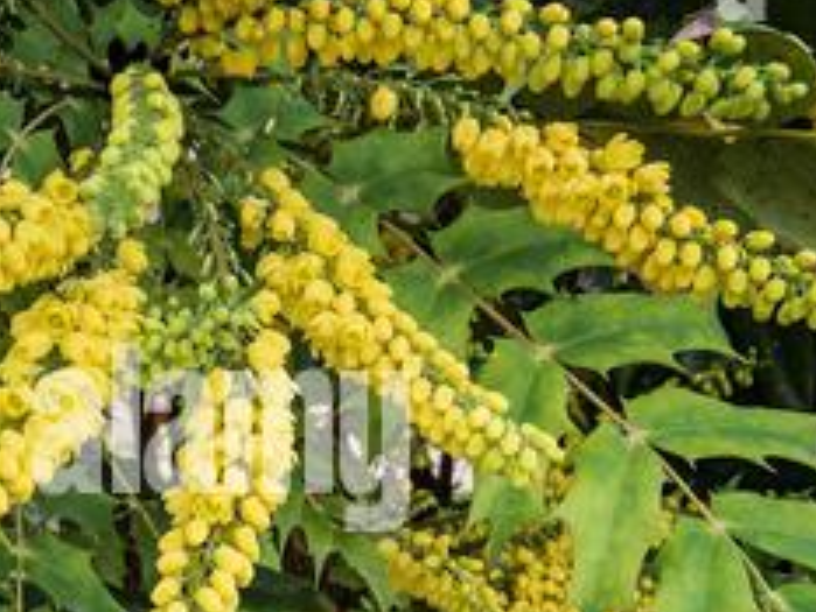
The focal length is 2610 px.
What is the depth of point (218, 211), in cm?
77.0
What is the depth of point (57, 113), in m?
0.794
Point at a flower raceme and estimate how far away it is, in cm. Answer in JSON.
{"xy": [506, 50], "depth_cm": 72.6}
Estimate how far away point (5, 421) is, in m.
0.657
